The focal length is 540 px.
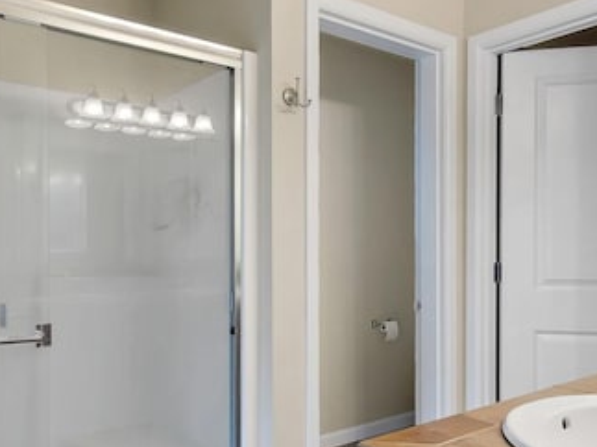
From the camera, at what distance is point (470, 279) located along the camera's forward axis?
239 centimetres

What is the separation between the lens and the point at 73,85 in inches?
67.0

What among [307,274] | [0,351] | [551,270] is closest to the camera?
[0,351]

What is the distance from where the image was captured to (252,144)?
1935 millimetres

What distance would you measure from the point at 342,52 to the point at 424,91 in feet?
3.33

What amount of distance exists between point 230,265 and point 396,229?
1.88 metres

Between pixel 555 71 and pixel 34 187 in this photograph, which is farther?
pixel 555 71

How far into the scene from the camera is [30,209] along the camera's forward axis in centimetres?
164

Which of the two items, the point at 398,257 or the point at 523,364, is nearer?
the point at 523,364

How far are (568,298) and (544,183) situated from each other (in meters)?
0.49

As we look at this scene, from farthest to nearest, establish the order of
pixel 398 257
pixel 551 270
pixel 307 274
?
pixel 398 257 > pixel 551 270 > pixel 307 274

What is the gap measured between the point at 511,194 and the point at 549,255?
302mm

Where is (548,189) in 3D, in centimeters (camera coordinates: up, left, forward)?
(14, -104, 233)

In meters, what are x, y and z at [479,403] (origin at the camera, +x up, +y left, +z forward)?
(-0.79, -0.78, 2.34)

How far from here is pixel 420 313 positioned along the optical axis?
2441 millimetres

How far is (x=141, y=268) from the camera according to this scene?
1.84m

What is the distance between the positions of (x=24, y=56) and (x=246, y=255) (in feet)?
3.07

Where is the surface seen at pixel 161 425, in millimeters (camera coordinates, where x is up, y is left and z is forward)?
(-716, 484, 1834)

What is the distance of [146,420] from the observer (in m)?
1.82

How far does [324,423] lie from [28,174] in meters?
2.23

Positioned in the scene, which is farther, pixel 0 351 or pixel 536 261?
pixel 536 261

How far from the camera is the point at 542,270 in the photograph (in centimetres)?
232

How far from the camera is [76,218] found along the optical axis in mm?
1709
